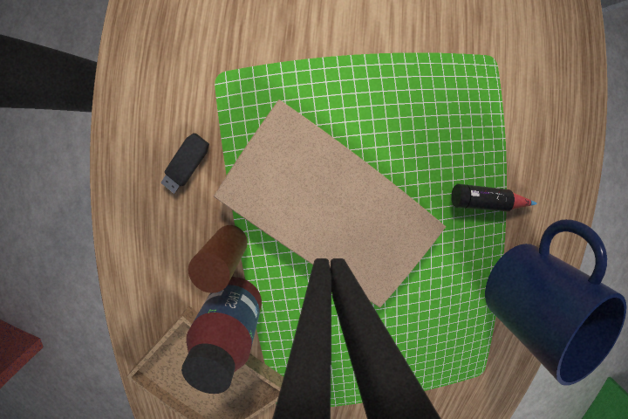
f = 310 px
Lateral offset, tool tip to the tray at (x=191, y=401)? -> Left 132mm.
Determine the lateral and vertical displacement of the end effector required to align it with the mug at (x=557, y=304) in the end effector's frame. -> Right 163mm, down 44mm.
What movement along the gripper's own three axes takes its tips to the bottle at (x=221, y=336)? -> Left 61mm, down 57mm, forward 28mm.
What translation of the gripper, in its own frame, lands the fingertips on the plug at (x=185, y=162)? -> Left 98mm, up 41mm, forward 93mm.
